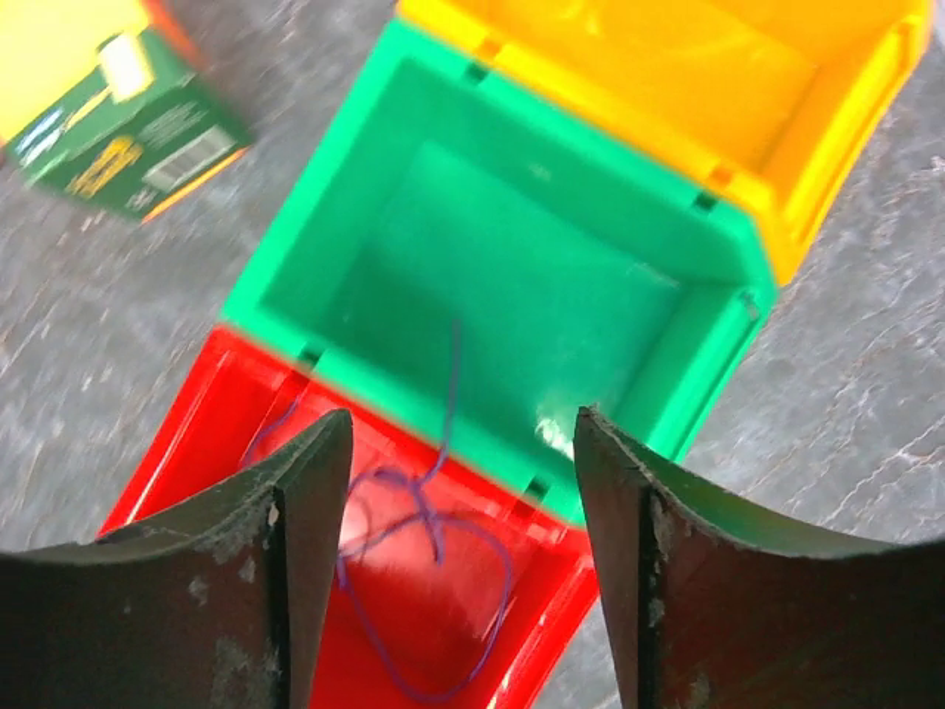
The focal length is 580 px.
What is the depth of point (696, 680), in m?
0.07
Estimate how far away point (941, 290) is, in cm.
26.9
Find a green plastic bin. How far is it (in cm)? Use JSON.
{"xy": [601, 284], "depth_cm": 26.9}
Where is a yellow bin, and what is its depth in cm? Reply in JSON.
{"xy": [759, 96], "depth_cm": 26.5}
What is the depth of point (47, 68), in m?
0.21
